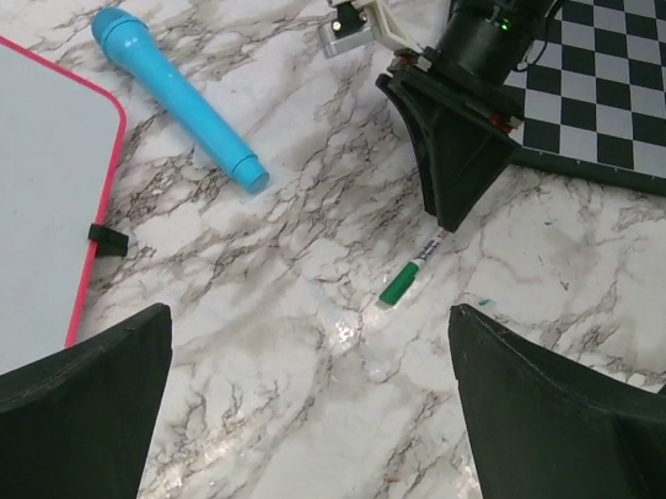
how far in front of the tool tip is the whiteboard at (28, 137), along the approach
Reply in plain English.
Estimated 218 millimeters.
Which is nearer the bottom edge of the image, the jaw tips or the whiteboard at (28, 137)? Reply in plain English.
The jaw tips are nearer the bottom of the image than the whiteboard at (28, 137).
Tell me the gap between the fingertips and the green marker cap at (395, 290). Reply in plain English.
It's 256 millimeters.
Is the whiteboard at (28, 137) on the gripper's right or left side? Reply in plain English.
For the whiteboard at (28, 137), it's left.
